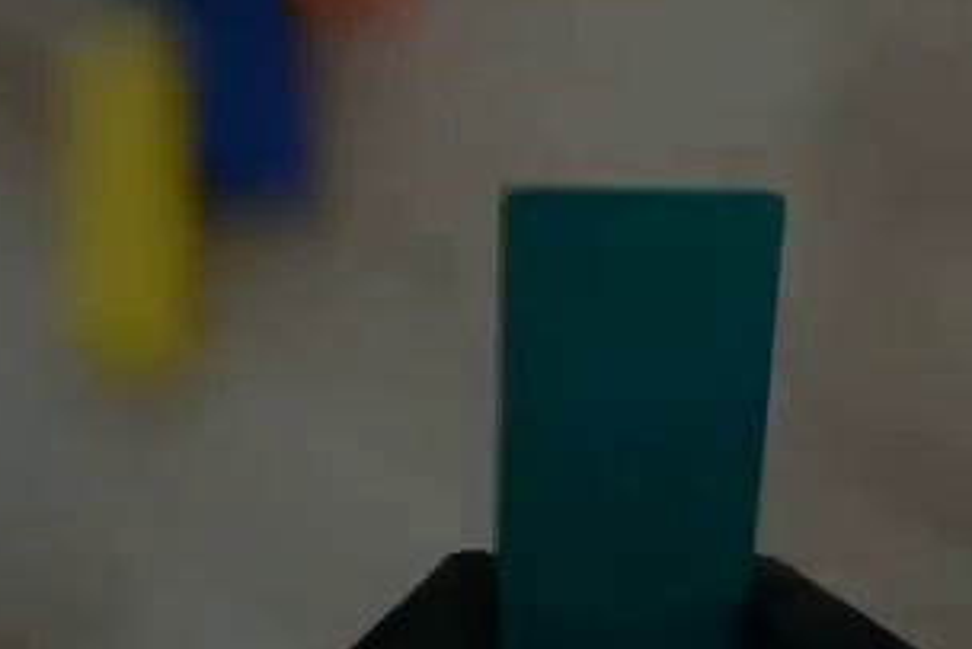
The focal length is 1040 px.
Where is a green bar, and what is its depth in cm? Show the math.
Pixel: (644, 270)
Edge pixels: (495, 549), (751, 555)
Apparent span = sqrt((751 - 495)^2 + (555 - 549)^2) = 256 px
True span: about 2.3 cm
Depth = focal length * true span / apparent span = 1040 * 2.3 / 256 = 9.3 cm
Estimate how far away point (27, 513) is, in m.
0.23
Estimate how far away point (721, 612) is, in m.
0.10
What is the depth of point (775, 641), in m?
0.09
